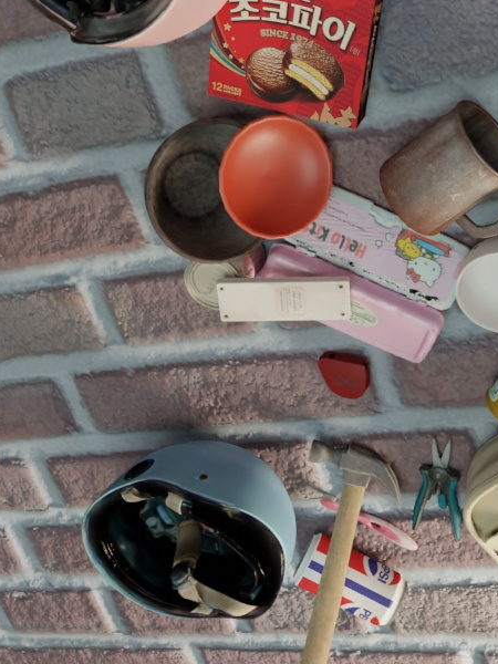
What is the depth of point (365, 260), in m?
1.03
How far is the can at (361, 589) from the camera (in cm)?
127.6
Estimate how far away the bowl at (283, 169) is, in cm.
100.5
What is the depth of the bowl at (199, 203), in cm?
103.0
